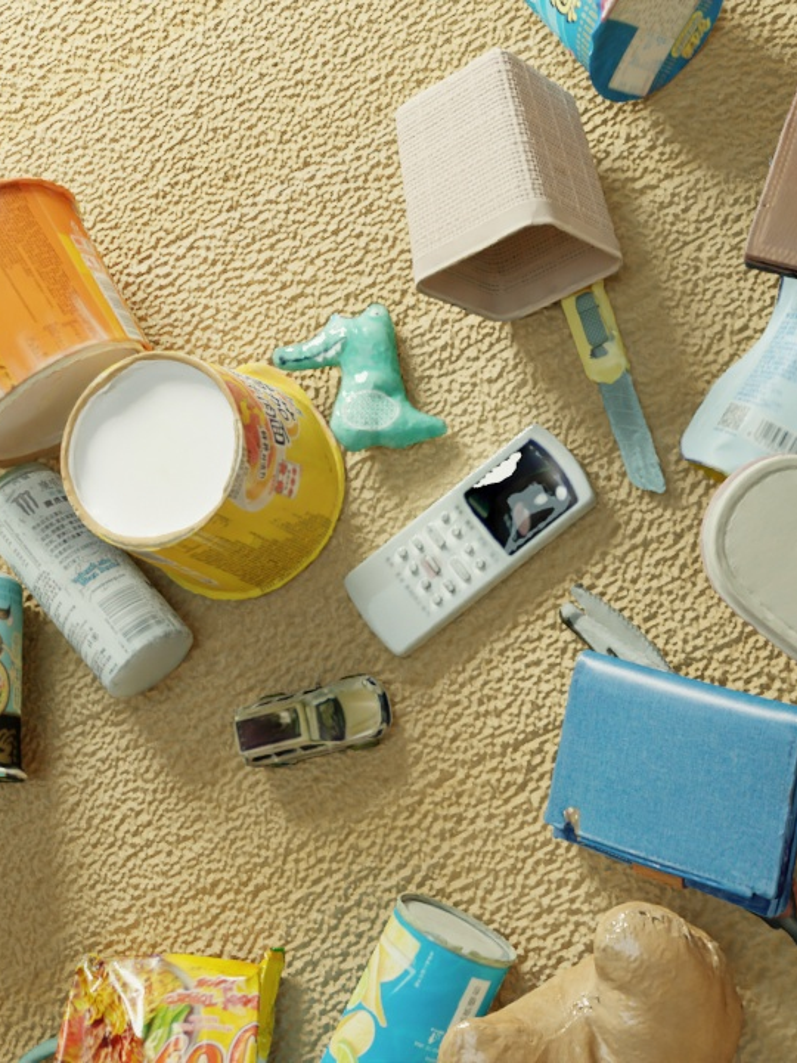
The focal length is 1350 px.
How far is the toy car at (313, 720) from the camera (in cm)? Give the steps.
Opposite edges: (236, 739), (391, 706)
True size: about 9.0 cm
Apparent size = sqrt((391 - 236)^2 + (739 - 706)^2) = 158 px
Depth = focal length * true size / apparent size = 1350 * 9.0 / 158 = 76.9 cm
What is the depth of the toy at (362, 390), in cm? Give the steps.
Opposite edges: (332, 315), (400, 448)
True size: about 8.6 cm
Apparent size = sqrt((400 - 332)^2 + (448 - 315)^2) = 149 px
Depth = focal length * true size / apparent size = 1350 * 8.6 / 149 = 77.9 cm
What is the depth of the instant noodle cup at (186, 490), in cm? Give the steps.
Opposite edges: (61, 476), (347, 476)
True size: about 16.1 cm
Apparent size = 347 - 61 = 286 px
Depth = focal length * true size / apparent size = 1350 * 16.1 / 286 = 76.0 cm
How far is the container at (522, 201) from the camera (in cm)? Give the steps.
Opposite edges: (459, 69), (534, 312)
True size: about 13.9 cm
Apparent size = sqrt((534 - 459)^2 + (312 - 69)^2) = 254 px
Depth = focal length * true size / apparent size = 1350 * 13.9 / 254 = 73.9 cm
